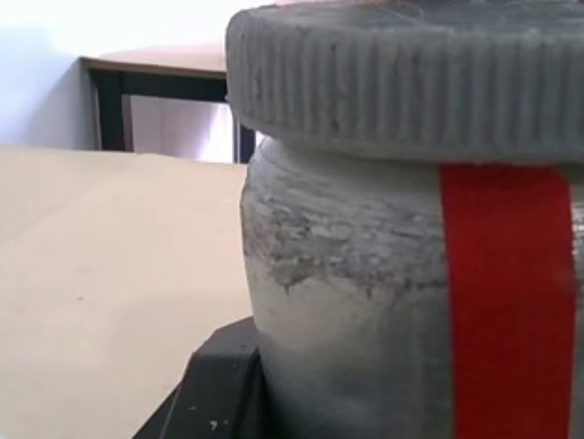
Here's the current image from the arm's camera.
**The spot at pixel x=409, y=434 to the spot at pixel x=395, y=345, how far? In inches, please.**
0.3

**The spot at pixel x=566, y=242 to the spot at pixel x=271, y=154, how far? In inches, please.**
1.1

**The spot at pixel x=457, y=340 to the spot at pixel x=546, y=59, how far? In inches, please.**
0.9

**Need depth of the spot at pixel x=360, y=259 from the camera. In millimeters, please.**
61

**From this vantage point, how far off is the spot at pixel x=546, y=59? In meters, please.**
0.055

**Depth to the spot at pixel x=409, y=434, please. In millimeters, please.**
62

